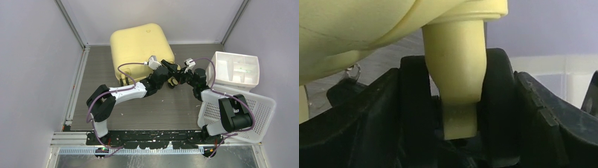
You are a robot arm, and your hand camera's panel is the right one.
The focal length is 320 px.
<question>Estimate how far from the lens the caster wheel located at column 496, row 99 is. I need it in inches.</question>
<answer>4.8 in</answer>
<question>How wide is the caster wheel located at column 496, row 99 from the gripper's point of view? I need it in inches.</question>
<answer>0.6 in</answer>
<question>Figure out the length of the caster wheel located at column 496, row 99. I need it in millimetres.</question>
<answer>47 mm</answer>
